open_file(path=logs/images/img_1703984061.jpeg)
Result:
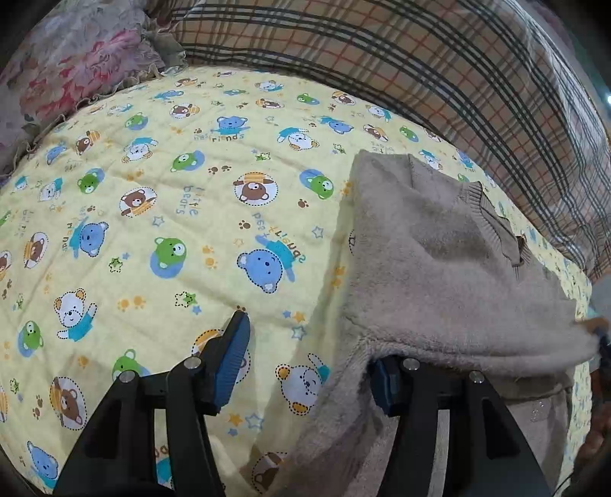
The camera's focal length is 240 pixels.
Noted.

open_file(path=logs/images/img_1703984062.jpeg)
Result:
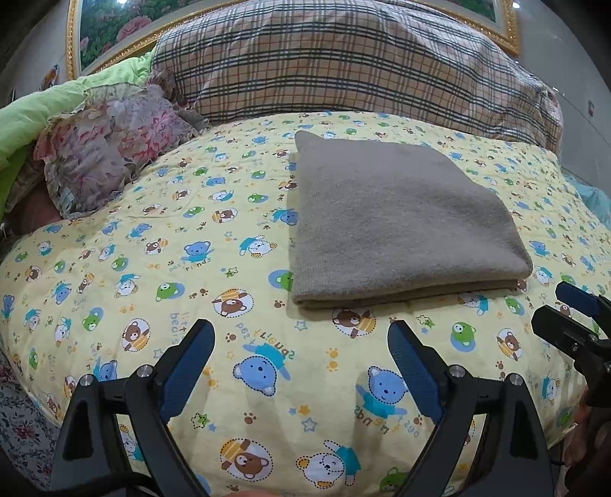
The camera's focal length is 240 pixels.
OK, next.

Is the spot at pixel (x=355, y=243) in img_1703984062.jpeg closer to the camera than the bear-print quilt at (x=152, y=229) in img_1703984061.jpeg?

No.

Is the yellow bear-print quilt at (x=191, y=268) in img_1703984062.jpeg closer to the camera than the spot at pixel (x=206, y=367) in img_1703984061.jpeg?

No.

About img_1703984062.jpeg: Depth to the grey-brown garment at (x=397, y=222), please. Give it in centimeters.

17.7 centimeters.

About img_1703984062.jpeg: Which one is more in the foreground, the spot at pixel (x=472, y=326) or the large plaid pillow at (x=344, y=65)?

The spot at pixel (x=472, y=326).

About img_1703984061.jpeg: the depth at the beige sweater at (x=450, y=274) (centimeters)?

13.6 centimeters.

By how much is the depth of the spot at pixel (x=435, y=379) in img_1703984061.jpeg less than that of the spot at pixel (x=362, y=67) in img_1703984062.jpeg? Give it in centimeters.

36.1 centimeters.

